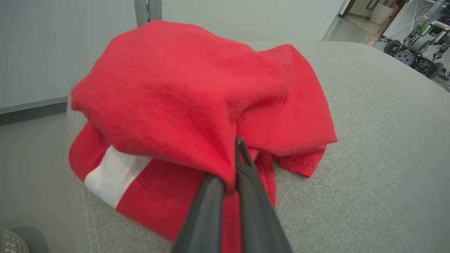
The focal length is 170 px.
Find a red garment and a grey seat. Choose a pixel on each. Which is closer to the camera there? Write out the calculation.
Red garment: pixel (178, 90), depth: about 9.5 cm
Grey seat: pixel (369, 206), depth: about 18.1 cm
Depths: 9.5 < 18.1
Answer: red garment
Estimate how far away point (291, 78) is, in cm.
15.1
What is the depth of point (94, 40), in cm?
48.8
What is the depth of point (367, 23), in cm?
358.0
